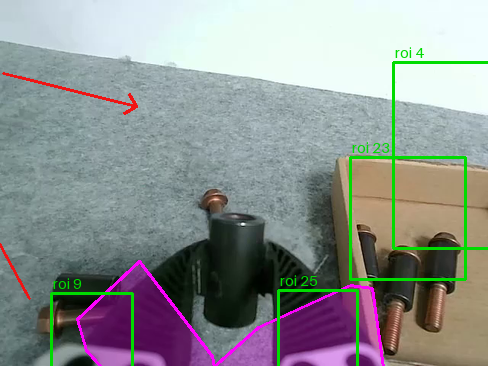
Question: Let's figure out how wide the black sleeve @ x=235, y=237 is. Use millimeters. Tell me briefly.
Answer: The real-world width of the black sleeve @ x=235, y=237 is close to 24 mm.

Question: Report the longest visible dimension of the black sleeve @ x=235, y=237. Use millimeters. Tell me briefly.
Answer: The longest visible dimension of the black sleeve @ x=235, y=237 is 40 mm.

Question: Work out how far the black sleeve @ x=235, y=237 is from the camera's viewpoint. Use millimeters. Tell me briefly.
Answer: From where the picture was taken, the black sleeve @ x=235, y=237 is about 116 mm away.

